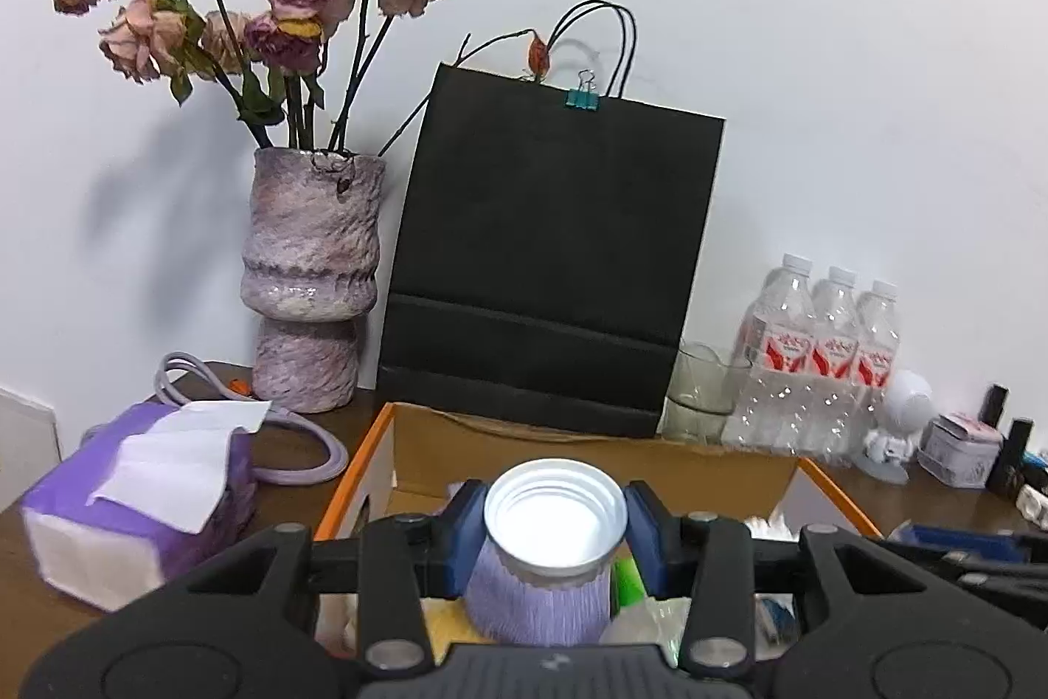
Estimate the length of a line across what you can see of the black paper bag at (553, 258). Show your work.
Actual size ~ 25.0 cm
Edge pixels: (400, 229), (690, 285)
Apparent size = sqrt((690 - 400)**2 + (285 - 229)**2) = 295 px
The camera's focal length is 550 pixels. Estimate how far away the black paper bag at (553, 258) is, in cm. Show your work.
Distance from the camera = focal length * actual size / apparent size = 550 * 25.0 / 295 = 46.6 cm
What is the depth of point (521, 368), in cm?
48.3
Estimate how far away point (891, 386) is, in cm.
58.3
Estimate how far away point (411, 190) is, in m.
0.43
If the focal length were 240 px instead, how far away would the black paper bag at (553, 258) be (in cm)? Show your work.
Distance from the camera = focal length * actual size / apparent size = 240 * 25.0 / 295 = 20.3 cm
